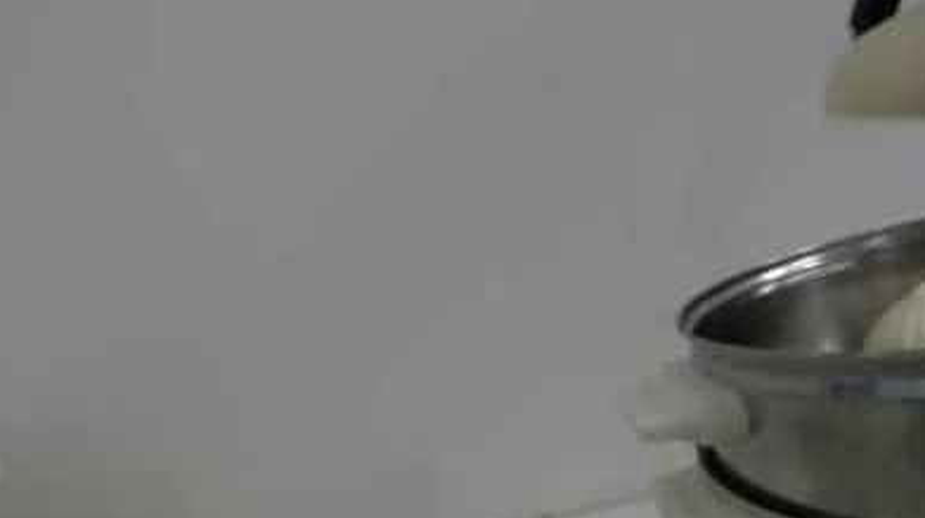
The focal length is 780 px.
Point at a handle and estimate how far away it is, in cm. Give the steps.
Position in the image: (680, 408)
Endpoints: (625, 403), (744, 403)
Apparent size = 744 − 625 = 119 px
True size ≈ 5.6 cm
Distance from the camera = focal length × true size / apparent size = 780 × 5.6 / 119 = 36.7 cm
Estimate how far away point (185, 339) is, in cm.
71.0
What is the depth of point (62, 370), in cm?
71.9
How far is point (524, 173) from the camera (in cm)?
67.3
